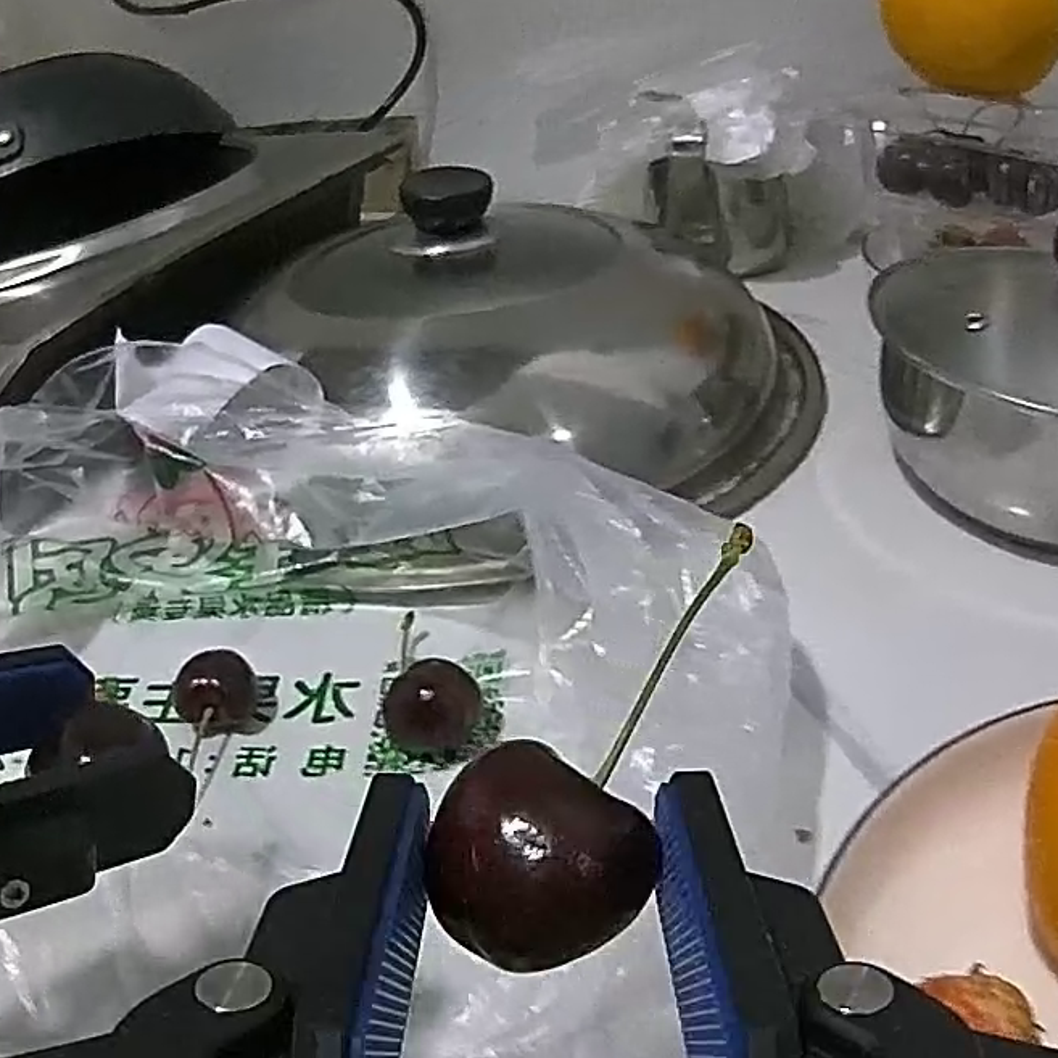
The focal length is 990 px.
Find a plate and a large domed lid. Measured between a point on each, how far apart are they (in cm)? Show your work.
Plate: at (941, 857), depth ≈ 21.2 cm
Large domed lid: at (522, 342), depth ≈ 37.5 cm
Gap across the image ≈ 18.1 cm
Depth gap = 37.5 - 21.2 = 16.3 cm
Straight-line distance = √(gap across the image² + depth gap²) = √(18.1² + 16.3²) = 24.4 cm
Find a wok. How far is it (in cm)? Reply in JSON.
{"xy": [102, 110], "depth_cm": 56.2}
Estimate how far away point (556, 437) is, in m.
0.368
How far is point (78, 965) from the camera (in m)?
0.222
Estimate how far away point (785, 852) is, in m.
0.239
